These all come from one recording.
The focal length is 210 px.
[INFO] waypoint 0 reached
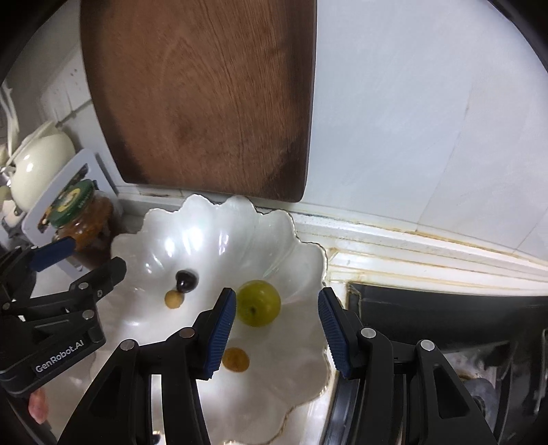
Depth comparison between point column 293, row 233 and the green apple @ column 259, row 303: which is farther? point column 293, row 233
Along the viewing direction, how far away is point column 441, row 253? approx. 23.5 centimetres
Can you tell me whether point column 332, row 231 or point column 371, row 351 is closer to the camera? point column 371, row 351
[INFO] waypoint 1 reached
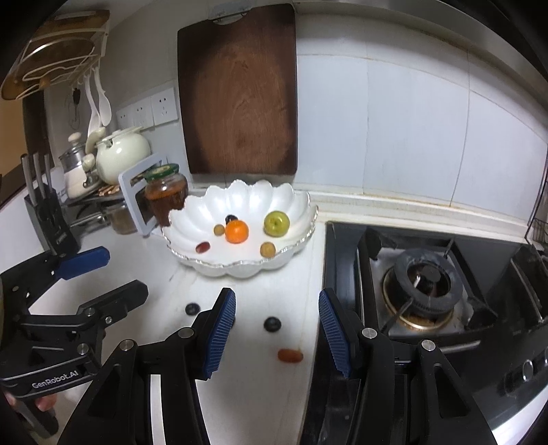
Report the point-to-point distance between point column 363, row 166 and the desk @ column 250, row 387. approx. 45.3 centimetres
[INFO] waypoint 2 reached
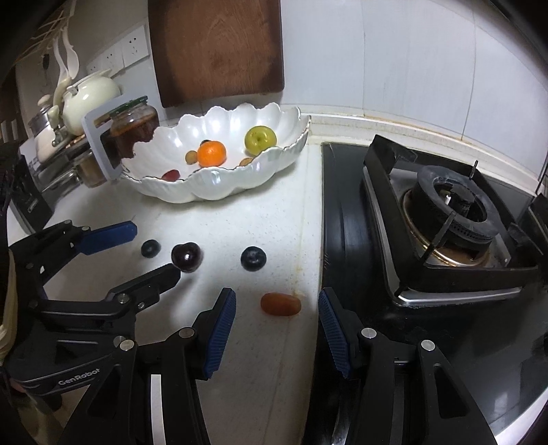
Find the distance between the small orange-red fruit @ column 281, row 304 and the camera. approx. 14.8 centimetres
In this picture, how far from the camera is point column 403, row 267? approx. 13.0 centimetres
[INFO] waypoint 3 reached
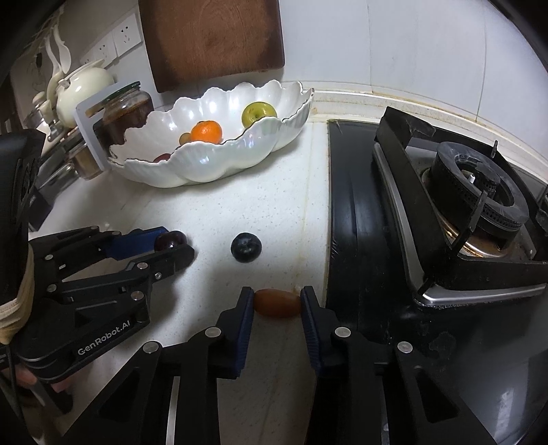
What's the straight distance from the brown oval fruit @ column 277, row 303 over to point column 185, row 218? approx. 12.9 centimetres
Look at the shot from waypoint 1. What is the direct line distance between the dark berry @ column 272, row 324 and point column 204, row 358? approx. 20.1 centimetres
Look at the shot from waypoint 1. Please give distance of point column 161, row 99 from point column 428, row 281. approx. 67.0 centimetres
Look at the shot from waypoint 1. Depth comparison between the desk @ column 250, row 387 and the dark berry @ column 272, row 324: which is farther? the dark berry
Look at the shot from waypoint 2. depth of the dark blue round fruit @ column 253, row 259 approx. 17.8 centimetres
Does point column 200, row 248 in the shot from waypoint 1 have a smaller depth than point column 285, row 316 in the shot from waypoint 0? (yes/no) no
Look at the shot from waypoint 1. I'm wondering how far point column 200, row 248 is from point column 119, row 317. approx. 27.5 centimetres
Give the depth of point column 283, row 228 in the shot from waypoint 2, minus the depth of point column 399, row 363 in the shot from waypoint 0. 15.5 centimetres
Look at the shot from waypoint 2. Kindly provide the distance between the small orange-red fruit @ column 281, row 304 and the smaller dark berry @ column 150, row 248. approx. 15.0 centimetres
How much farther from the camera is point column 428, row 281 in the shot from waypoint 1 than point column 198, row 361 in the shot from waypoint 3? 17.0 centimetres
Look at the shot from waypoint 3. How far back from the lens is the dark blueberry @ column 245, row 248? approx. 14.7 centimetres
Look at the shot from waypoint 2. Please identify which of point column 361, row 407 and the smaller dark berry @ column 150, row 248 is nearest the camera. point column 361, row 407
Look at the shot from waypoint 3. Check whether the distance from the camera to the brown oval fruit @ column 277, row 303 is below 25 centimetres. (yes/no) yes
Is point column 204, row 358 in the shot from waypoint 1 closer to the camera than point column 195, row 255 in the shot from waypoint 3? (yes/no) yes
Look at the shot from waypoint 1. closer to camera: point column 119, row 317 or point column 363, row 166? point column 119, row 317
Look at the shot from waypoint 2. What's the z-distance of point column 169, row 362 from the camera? approx. 5.6 centimetres
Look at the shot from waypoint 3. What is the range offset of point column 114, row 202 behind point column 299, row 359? approx. 13.5 centimetres
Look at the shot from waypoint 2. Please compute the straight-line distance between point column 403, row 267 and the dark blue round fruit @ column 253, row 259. approx. 12.0 centimetres
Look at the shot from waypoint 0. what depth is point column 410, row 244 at approx. 24.2 centimetres
